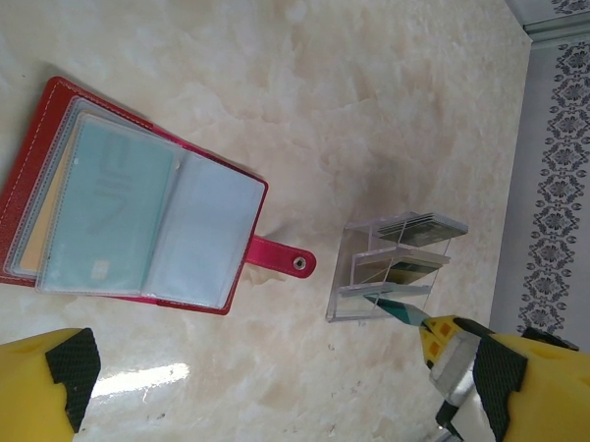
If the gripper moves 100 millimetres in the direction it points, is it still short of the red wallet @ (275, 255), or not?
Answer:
Yes.
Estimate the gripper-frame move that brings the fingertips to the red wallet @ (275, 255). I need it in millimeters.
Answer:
8 millimetres left; 92 millimetres down; 185 millimetres forward.
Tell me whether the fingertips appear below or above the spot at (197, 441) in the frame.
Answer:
Above.
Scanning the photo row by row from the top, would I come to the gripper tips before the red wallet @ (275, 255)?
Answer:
No.
